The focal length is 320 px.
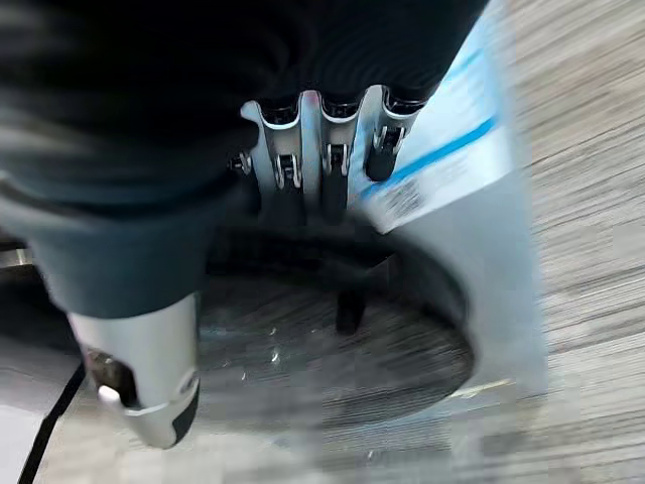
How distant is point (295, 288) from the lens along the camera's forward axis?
0.617 ft

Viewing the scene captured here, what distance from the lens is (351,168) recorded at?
16.3 centimetres

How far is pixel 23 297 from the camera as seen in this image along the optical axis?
0.202 m

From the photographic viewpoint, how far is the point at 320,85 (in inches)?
3.01

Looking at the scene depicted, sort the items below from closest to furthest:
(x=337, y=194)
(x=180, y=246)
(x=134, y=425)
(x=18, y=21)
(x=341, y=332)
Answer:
(x=18, y=21) → (x=180, y=246) → (x=134, y=425) → (x=337, y=194) → (x=341, y=332)

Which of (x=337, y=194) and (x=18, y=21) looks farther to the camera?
(x=337, y=194)

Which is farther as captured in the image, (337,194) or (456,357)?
(456,357)

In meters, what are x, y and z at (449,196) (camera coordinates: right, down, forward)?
(0.080, -0.034, 0.178)

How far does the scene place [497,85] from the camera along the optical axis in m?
0.136

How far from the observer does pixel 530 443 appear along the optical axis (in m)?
0.505

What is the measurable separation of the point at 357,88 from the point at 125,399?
9.4cm

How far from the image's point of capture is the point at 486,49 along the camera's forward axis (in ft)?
0.411

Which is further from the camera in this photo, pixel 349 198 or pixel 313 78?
pixel 349 198

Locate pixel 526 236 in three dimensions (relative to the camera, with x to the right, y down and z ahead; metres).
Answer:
(0.141, -0.014, 0.205)

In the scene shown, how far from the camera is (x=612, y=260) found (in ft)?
1.748

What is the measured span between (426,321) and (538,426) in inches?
18.30

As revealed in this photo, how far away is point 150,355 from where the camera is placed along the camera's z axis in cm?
7.1

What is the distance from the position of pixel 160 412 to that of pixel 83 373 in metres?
0.259

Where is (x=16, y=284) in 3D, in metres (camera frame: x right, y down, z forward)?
(-0.178, 0.017, 0.196)

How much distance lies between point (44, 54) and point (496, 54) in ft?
0.495

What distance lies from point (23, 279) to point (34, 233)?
7.54 inches

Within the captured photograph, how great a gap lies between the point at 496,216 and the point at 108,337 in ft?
0.661

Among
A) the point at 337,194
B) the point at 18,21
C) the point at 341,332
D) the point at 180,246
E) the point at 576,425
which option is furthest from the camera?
the point at 576,425
